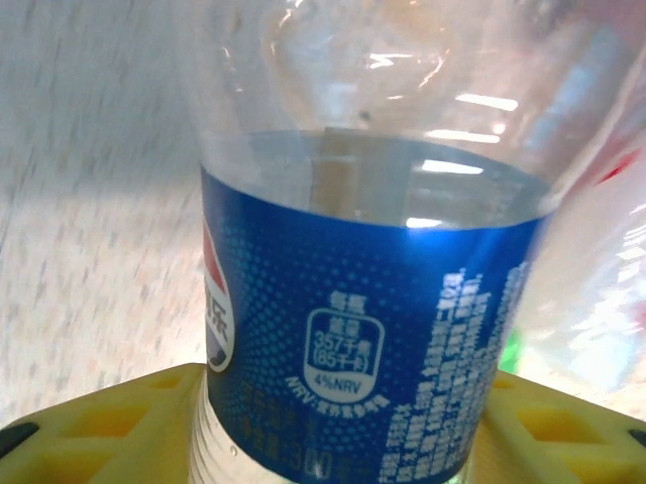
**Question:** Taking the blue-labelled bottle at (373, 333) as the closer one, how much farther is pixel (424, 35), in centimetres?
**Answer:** about 13.5 centimetres

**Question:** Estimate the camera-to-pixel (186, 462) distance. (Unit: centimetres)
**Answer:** about 7.8 centimetres

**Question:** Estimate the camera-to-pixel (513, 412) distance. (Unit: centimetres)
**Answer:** about 6.7 centimetres

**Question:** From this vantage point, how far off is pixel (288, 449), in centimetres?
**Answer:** about 6.0 centimetres

